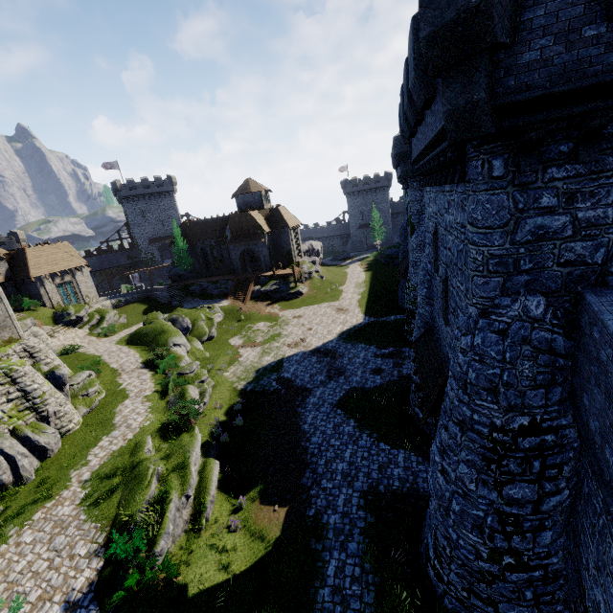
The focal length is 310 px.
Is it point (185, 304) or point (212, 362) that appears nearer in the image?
point (212, 362)

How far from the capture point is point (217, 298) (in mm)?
44062

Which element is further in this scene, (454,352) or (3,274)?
(3,274)

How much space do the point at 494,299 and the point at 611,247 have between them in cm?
237

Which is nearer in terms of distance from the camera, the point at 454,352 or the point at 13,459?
the point at 454,352

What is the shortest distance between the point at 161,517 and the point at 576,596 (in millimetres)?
13579

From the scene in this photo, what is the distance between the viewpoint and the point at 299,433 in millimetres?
18781

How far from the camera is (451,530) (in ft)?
30.2

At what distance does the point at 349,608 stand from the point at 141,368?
21.8m

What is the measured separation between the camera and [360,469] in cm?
1565

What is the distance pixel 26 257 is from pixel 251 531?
130 feet

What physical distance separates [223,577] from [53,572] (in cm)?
612

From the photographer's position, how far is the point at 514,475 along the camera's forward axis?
25.5ft

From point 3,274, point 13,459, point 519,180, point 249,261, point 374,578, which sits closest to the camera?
point 519,180

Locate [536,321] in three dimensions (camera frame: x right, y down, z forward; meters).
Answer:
(5.30, 0.34, 7.05)

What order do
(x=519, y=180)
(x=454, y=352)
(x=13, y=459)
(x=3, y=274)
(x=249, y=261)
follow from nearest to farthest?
(x=519, y=180)
(x=454, y=352)
(x=13, y=459)
(x=3, y=274)
(x=249, y=261)

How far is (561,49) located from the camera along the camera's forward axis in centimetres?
527

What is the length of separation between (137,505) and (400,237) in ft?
106

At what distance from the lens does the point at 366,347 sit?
28.1 m

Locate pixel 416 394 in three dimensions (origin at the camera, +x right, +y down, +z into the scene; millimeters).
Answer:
(6401, 5116, 17891)

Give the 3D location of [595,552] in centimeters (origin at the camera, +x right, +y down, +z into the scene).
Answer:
(665, 565, 705)

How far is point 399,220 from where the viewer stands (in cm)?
7581

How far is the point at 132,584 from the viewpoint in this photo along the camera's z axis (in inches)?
406
